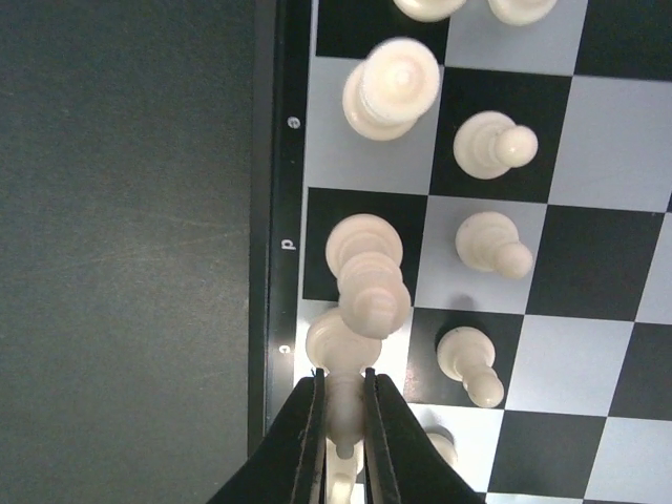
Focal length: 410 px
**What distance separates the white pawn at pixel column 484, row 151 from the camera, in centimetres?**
That's 9.6 centimetres.

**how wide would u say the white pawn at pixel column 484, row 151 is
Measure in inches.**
Close to 0.6 inches.

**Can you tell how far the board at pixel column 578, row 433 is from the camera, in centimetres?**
The depth is 12.5 centimetres.

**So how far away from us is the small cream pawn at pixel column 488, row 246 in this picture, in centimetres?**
Approximately 9.9 centimetres.

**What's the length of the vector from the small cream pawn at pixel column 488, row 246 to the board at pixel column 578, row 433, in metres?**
Estimated: 0.074 metres.

